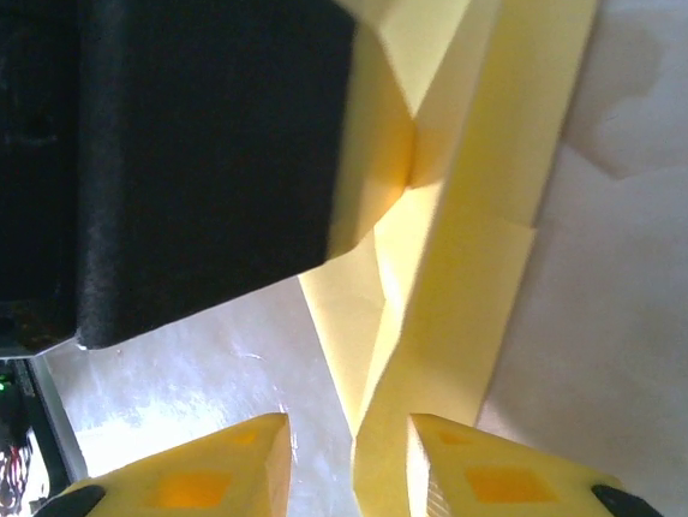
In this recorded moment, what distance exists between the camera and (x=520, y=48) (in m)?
0.100

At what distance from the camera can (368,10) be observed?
0.129 meters

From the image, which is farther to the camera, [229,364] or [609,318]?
[229,364]

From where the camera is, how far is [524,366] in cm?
10.1

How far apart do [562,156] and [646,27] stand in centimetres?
2.6

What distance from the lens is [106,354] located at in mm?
258

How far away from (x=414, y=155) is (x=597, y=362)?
0.200 ft

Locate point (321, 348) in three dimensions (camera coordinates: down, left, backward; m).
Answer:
(0.027, 0.007, -0.144)

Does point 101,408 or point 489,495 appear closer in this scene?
point 489,495

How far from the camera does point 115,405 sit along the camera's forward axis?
0.820 ft

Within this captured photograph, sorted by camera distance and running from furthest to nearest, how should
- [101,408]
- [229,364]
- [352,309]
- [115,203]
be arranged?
1. [101,408]
2. [229,364]
3. [352,309]
4. [115,203]

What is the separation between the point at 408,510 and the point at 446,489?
0.064 meters

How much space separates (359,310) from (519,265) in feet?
0.157

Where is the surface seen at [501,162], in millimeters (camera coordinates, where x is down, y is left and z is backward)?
(-21, -34, -103)

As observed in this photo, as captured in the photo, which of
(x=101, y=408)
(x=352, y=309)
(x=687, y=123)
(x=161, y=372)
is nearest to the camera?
(x=687, y=123)

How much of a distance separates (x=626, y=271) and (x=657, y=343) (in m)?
0.014

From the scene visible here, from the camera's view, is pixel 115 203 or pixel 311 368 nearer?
pixel 115 203

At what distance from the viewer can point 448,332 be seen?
111mm

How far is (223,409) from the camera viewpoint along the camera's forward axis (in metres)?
0.180

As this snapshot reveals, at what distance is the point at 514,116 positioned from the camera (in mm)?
102

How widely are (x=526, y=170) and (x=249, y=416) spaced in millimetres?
126

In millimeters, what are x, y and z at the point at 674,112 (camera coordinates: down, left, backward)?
(-26, -58, -82)

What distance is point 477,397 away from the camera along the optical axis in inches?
4.26
